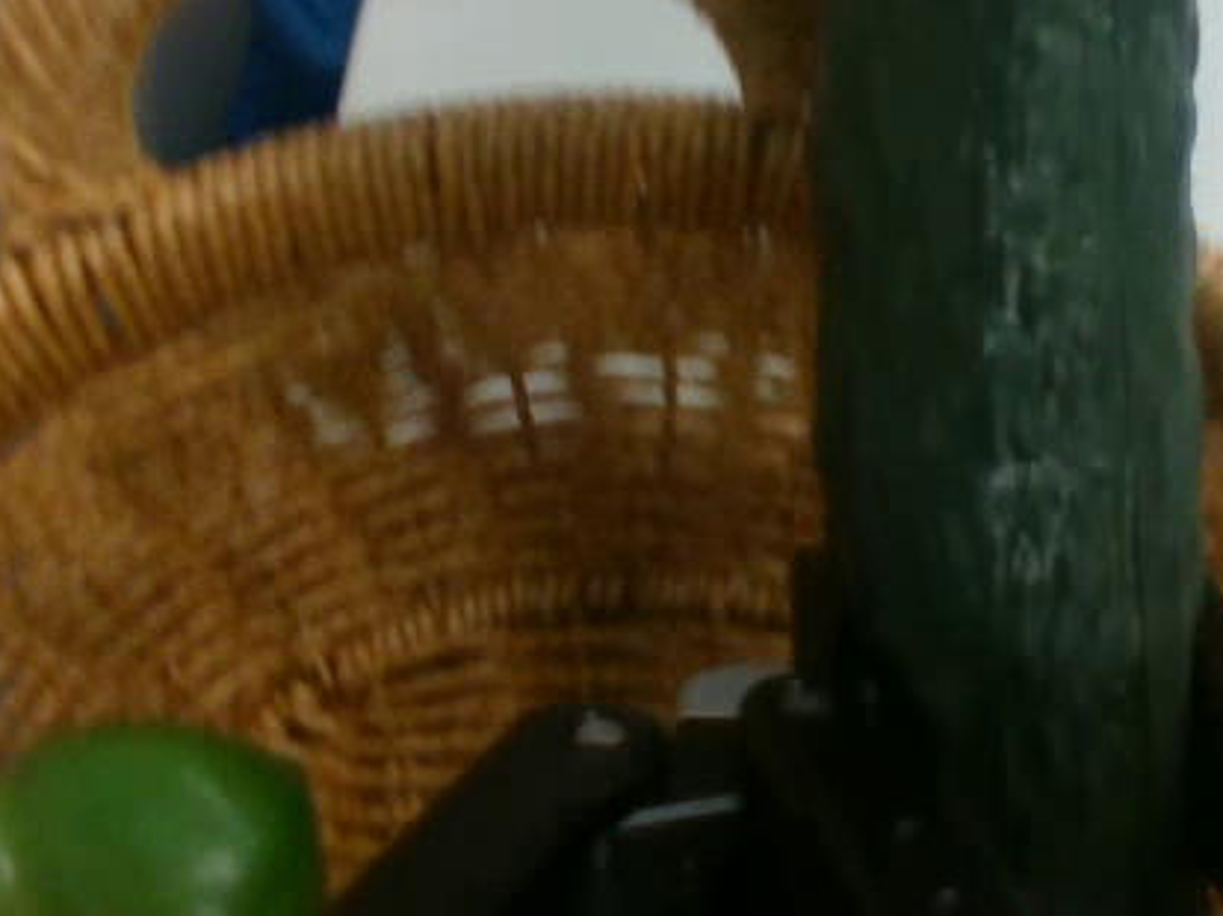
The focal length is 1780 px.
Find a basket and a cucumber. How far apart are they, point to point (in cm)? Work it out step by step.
Basket: at (355, 444), depth ≈ 25.7 cm
Cucumber: at (1011, 415), depth ≈ 13.8 cm
Difference across the image ≈ 7.4 cm
Depth difference = 25.7 - 13.8 = 11.9 cm
Distance = √(difference across the image² + depth difference²) = √(7.4² + 11.9²) = 14.0 cm
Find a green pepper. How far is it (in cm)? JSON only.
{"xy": [98, 887], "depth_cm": 18.5}
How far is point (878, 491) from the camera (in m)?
0.144
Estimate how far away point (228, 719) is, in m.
0.266
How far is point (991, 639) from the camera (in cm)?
14.0
